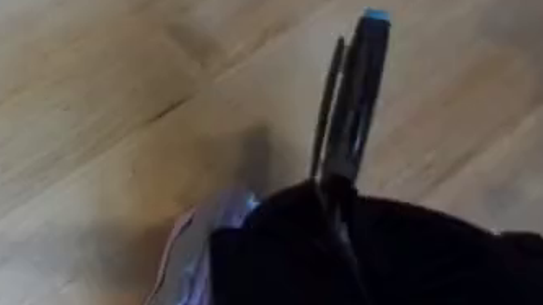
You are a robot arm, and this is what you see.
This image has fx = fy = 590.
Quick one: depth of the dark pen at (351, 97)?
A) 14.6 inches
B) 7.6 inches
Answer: B
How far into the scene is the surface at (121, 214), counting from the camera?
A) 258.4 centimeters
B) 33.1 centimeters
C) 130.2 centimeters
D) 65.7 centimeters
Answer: B
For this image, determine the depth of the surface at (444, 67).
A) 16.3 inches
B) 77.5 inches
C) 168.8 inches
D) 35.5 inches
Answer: A
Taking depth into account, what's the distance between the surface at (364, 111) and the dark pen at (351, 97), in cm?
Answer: 0.6 centimeters.
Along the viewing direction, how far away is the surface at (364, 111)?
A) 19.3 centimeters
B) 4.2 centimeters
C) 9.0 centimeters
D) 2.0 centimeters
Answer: A
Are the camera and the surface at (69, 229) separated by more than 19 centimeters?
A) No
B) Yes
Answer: B
